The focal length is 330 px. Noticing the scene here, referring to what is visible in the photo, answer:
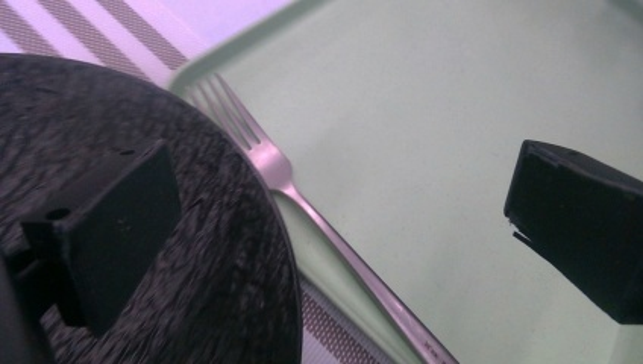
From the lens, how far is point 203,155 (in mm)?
138

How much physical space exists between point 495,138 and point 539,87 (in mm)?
68

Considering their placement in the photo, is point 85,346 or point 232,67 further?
point 232,67

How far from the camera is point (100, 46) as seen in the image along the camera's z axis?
170mm

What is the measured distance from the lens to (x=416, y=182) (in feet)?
0.582

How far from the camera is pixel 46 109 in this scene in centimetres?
13.5

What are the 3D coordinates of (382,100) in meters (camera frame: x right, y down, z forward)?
(0.037, -0.047, 0.193)

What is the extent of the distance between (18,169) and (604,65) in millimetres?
382

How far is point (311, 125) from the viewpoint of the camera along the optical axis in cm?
17.7

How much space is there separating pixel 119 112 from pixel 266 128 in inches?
2.60

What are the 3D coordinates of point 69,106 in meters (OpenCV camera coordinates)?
(-0.105, -0.031, 0.137)

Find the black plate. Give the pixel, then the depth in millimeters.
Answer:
(228, 251), 129 millimeters

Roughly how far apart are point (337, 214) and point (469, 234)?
0.072m

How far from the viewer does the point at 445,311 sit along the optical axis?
154 millimetres

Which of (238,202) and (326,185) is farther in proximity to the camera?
(326,185)

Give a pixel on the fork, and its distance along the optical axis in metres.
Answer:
(319,220), 0.156 metres

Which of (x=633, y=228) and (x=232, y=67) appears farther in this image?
(x=232, y=67)

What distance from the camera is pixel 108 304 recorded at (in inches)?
2.43

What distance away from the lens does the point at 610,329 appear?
172 mm
